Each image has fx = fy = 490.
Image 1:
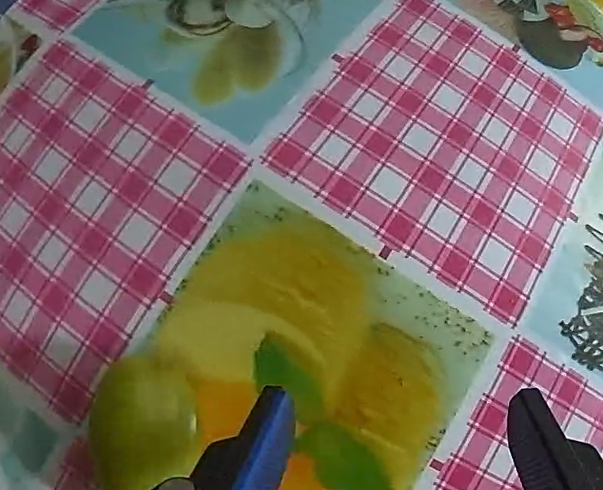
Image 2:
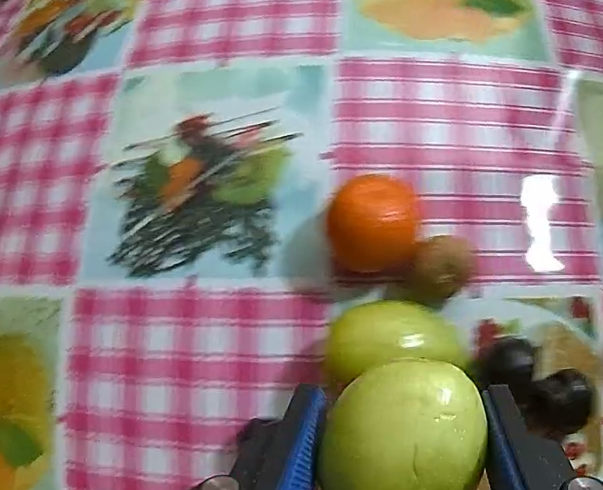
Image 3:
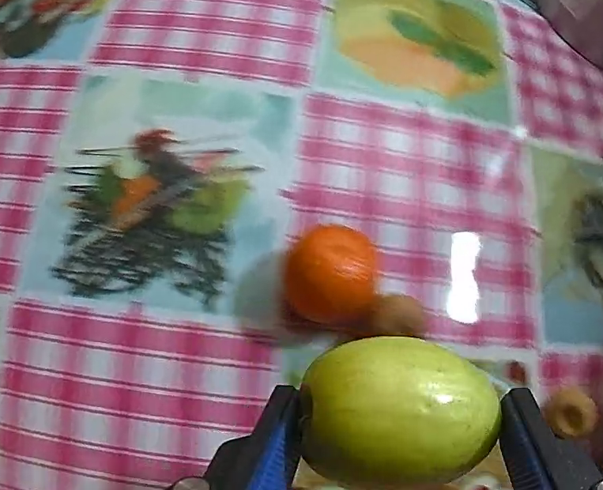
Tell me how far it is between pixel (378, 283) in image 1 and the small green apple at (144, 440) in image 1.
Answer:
4.0 in.
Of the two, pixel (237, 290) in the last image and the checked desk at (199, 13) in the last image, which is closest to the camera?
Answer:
Pixel (237, 290) in the last image.
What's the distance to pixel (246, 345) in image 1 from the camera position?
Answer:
6.8 in.
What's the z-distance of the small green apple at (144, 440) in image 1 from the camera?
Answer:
5.3 in.
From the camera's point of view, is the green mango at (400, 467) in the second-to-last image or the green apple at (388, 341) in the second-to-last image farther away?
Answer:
The green apple.
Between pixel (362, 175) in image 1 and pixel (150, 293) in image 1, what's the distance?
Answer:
3.7 in.
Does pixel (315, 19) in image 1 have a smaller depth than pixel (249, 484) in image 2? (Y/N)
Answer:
N.
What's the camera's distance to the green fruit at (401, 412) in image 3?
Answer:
3.8 in.
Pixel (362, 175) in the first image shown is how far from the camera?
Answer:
7.6 in.
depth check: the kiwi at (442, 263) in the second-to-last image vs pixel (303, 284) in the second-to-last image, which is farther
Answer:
Pixel (303, 284) in the second-to-last image.
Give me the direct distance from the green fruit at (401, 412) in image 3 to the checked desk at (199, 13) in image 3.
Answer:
9.5 in.
